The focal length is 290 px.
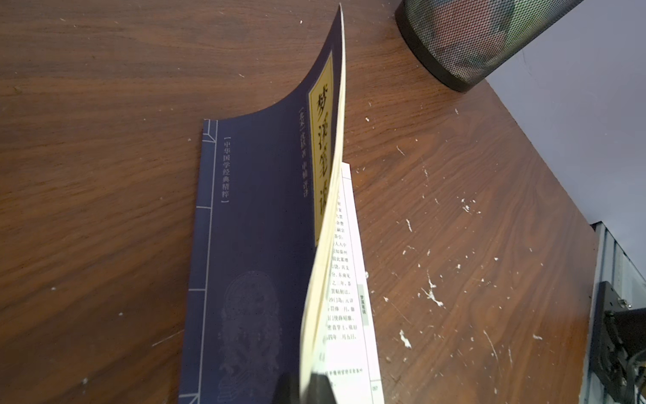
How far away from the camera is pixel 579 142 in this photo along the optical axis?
601mm

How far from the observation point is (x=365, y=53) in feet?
1.217

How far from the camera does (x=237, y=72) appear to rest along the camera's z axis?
0.792 ft

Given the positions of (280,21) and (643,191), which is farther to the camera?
(643,191)

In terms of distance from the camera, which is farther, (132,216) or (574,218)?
(574,218)

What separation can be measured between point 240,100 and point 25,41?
13.0 centimetres

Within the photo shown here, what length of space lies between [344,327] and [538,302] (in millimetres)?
283

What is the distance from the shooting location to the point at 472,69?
451 millimetres

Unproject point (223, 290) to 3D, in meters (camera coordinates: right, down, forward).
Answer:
(-0.057, 0.047, 0.158)

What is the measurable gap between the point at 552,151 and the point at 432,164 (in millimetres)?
453

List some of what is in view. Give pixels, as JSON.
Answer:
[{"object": "blue paperback book", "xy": [250, 249]}]

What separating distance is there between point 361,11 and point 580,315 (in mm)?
484

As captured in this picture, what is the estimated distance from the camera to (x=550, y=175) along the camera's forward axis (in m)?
0.555

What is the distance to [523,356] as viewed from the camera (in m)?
0.295

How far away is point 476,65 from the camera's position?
445mm

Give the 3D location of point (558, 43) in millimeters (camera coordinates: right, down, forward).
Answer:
(439, -278, 573)

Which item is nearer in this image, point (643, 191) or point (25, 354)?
point (25, 354)

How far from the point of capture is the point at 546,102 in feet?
2.010
